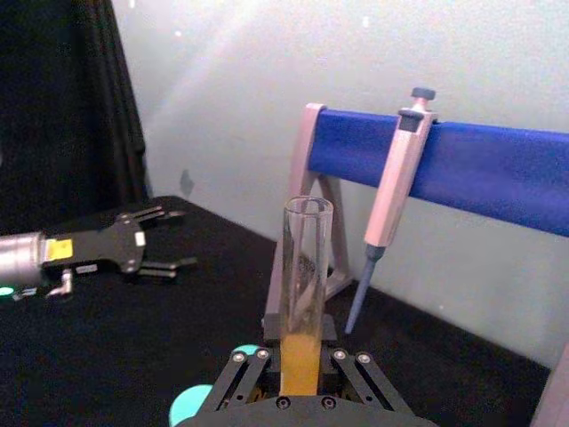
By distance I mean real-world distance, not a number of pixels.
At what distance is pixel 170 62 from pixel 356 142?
58.6 centimetres

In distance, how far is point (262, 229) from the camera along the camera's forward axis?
699 millimetres

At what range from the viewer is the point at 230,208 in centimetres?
76.1

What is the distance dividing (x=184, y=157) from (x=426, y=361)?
66.9 cm

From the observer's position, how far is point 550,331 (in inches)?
14.85

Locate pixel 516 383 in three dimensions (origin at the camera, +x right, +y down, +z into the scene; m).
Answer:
(0.248, 0.179, 0.366)

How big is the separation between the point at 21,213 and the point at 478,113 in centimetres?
103.9

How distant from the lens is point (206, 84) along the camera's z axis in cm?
69.3

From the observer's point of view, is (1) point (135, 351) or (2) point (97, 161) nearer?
(1) point (135, 351)

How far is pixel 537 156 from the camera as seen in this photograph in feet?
0.802

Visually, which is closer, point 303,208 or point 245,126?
point 303,208

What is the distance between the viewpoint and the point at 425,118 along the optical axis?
0.279m

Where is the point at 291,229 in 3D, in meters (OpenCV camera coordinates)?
(0.003, 0.005, 0.115)

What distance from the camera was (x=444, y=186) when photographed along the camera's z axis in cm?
29.0

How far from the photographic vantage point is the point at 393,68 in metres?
0.416

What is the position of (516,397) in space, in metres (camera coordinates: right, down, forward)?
(0.237, 0.186, 0.351)

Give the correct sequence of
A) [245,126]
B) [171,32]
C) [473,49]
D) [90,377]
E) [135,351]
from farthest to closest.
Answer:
[171,32] → [245,126] → [135,351] → [90,377] → [473,49]

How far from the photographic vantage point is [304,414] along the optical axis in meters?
0.094

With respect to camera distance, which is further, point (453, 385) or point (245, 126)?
point (245, 126)

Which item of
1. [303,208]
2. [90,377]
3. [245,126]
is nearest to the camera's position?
[303,208]

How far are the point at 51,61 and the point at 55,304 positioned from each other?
66.0 cm

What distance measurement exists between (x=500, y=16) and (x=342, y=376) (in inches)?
14.47

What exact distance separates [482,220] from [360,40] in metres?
0.262
